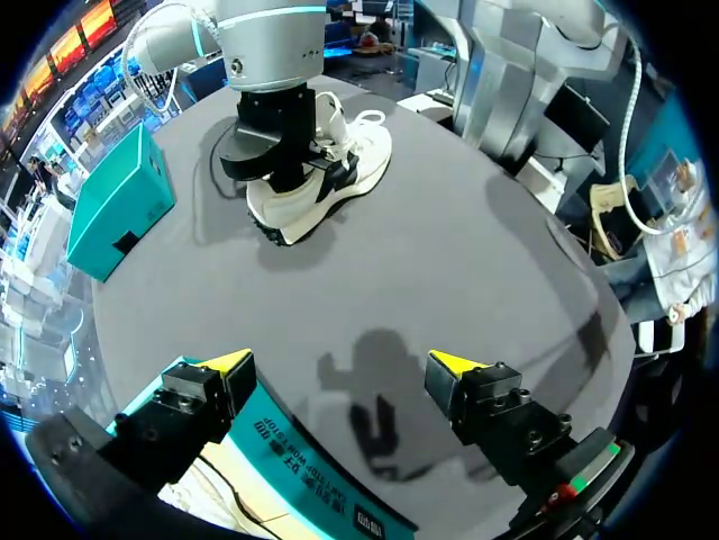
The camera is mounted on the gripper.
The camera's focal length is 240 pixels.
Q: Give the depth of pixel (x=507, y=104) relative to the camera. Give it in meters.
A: 0.484 meters
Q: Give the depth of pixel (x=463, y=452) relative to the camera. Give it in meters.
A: 0.229 meters
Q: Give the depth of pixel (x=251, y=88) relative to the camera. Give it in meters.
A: 0.151 meters
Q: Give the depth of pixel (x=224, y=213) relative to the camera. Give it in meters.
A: 0.395 meters
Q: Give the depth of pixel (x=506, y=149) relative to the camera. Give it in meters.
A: 0.650 meters
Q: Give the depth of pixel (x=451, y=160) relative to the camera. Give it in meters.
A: 0.425 meters
